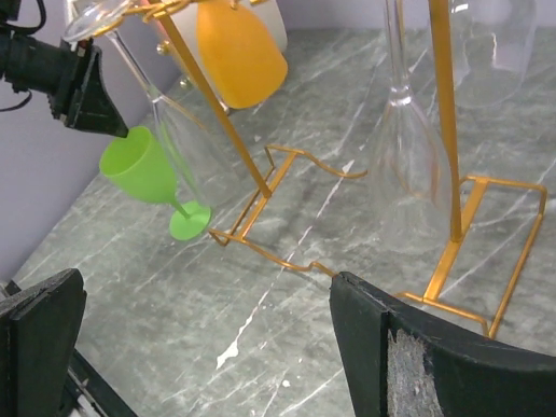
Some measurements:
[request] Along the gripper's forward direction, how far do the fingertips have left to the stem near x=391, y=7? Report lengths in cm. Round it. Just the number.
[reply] 13
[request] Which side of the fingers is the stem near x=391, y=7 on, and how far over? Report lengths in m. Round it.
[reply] 0.09 right
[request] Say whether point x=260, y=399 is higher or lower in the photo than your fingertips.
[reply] lower
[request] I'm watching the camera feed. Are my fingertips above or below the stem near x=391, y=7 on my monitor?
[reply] below
